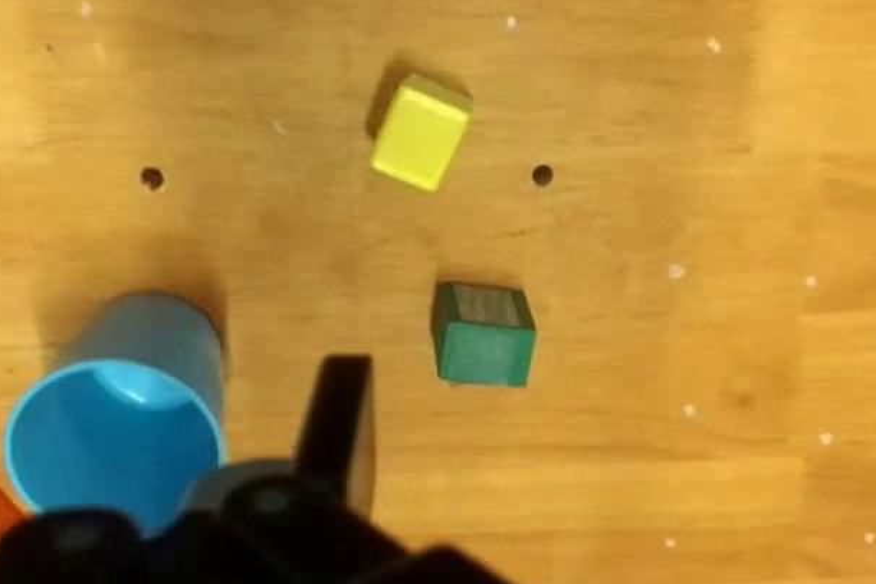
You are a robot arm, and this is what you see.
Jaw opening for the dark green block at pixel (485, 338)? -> Around 4.0 centimeters
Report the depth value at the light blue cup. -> Around 42.1 centimeters
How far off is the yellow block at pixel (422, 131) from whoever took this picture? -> Around 37.1 centimeters
